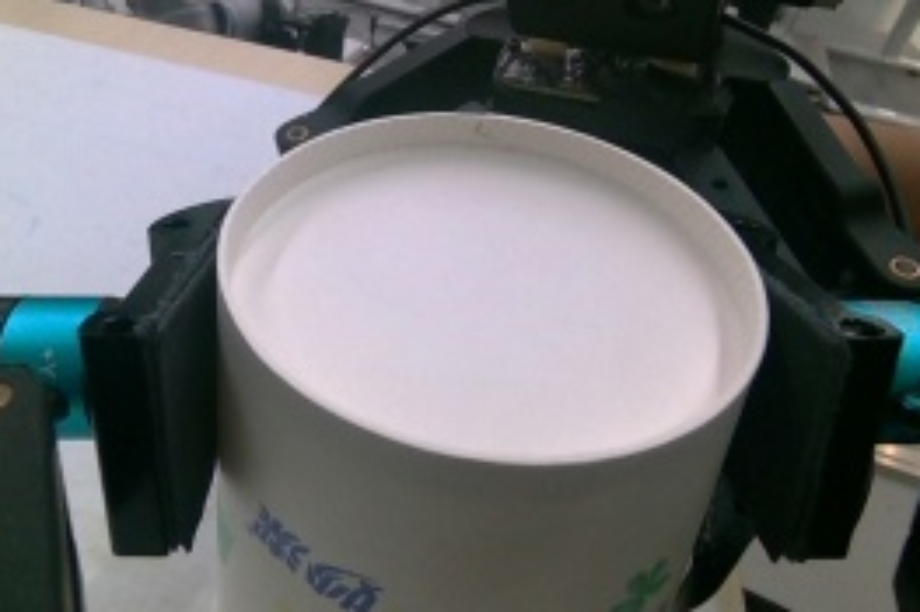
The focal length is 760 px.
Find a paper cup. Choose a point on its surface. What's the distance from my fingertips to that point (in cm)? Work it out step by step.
Where the fingertips would meet: at (450, 297), depth ~ 11.4 cm
Paper cup: at (494, 302), depth ~ 8.3 cm
Ahead = object depth - fingertip depth = 8.3 - 11.4 = -3.1 cm
Right of the fingertips ~ 0.2 cm
Down from the fingertips ~ -0.1 cm
Straight-line distance = sqrt(ahead**2 + right**2 + down**2) = sqrt((-3.1)**2 + 0.2**2 + (-0.1)**2) = 3.1 cm
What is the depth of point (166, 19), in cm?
186.2
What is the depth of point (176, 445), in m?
0.08
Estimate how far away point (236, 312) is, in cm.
7.7
